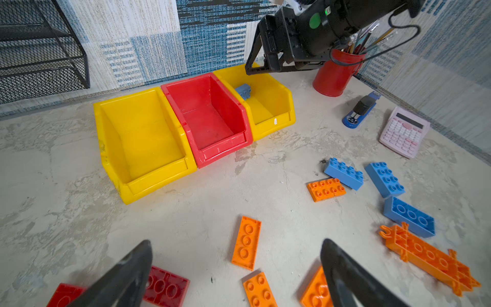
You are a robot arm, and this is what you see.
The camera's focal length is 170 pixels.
(1) Which of the orange brick near (256, 286) or the pink calculator could the wrist camera touch with a shorter straight move?
Solution: The orange brick
(2) After rotating the image 360 degrees, is the orange lego near (248, 237) on the right or left of the pink calculator?
Solution: Left
(3) In image pixels, stepping by dx = x of the pink calculator minus x of the orange brick near (256, 286) moves you which way, right or left?
Solution: Right
(4) If a box is put right beside the orange lego near (248, 237) on its left-hand side in the picture, is it horizontally closer to the blue brick near (350, 177) than the orange lego near (248, 237) is?
Solution: No
(5) Which way would a fan aimed from the blue brick near (350, 177) at the orange brick near (256, 286) push the air, right or left as seen by the camera?
Solution: Left
(6) Suppose a lens blur is added that grows stronger with distance from the camera. Which of the orange lego near (248, 237) or the pink calculator would be more blurred?
Solution: The pink calculator
